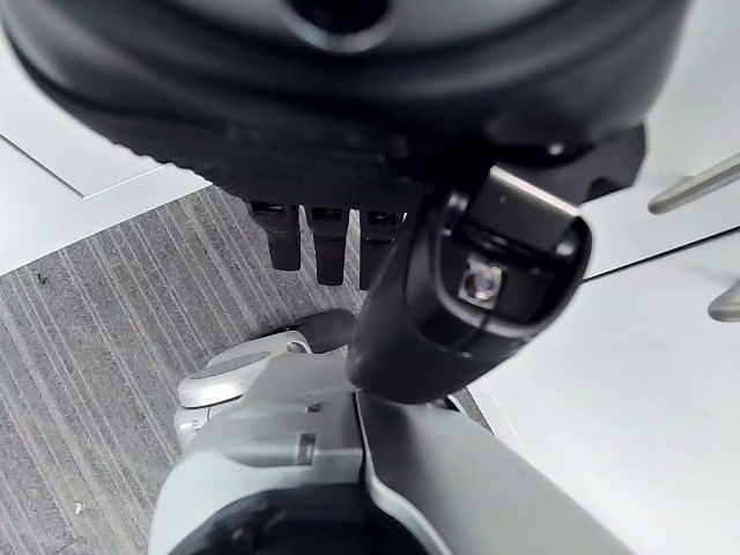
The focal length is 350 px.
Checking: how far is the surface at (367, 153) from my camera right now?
5.5 cm
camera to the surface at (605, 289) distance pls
23.8 cm
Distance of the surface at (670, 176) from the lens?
17.1 cm
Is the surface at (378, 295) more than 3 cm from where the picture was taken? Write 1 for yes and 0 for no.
1
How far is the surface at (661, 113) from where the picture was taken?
16.8 cm
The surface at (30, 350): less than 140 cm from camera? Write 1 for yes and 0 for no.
1
